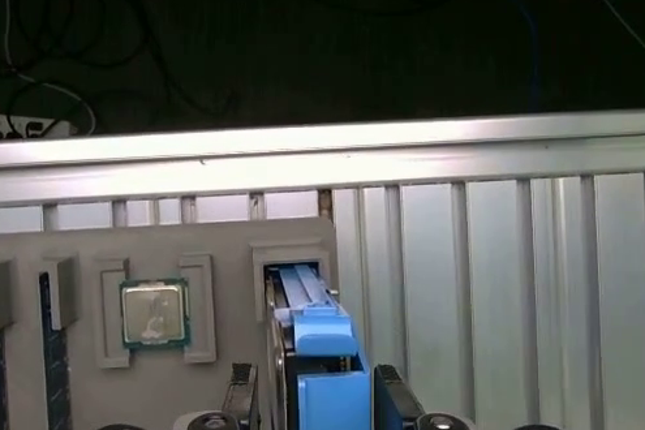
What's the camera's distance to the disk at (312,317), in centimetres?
~16.4 centimetres.
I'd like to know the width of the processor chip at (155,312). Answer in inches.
~1.4 inches.
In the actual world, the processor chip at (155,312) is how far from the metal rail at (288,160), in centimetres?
~11.2 centimetres.
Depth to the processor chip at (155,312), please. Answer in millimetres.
~278 millimetres.
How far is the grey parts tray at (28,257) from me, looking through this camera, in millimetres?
~287 millimetres.
